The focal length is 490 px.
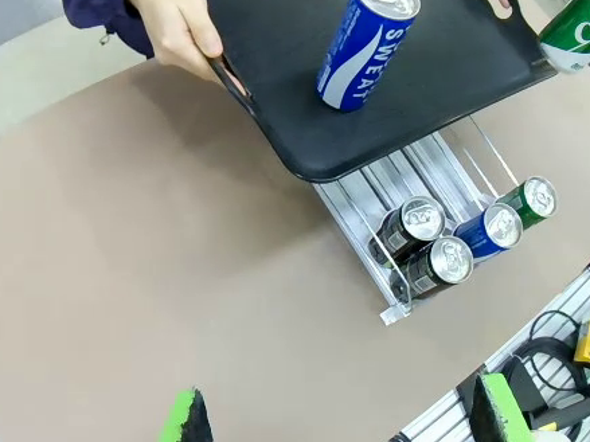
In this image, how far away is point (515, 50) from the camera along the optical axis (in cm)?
54.9

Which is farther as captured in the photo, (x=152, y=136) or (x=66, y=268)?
(x=152, y=136)

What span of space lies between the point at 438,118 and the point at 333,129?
0.11 meters

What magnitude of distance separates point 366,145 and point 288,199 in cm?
18.3

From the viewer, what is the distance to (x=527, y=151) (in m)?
0.73

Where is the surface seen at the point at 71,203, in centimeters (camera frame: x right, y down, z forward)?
(-27.5, -2.5, 56.0)

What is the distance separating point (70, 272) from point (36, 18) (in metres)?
1.59

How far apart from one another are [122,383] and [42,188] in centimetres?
26.3

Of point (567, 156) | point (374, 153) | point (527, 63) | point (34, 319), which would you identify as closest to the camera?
point (374, 153)

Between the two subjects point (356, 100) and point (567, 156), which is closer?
point (356, 100)

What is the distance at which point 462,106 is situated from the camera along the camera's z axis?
492 mm

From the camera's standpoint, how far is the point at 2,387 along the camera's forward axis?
0.47m

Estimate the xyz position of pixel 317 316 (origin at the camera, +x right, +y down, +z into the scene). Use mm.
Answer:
(27, 114, 574)

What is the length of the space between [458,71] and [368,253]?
24.7cm

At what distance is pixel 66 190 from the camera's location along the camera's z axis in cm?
56.4

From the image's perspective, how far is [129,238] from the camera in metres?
0.56

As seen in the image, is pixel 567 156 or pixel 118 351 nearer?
pixel 118 351

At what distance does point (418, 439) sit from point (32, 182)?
0.67 metres

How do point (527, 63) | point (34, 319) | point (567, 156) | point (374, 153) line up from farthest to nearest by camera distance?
point (567, 156) > point (527, 63) > point (34, 319) > point (374, 153)

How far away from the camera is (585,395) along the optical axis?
2.390 ft

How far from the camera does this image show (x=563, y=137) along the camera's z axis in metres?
0.76

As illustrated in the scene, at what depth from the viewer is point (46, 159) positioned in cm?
57.2

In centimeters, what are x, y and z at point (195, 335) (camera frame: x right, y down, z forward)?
(-11.4, 13.0, 53.9)
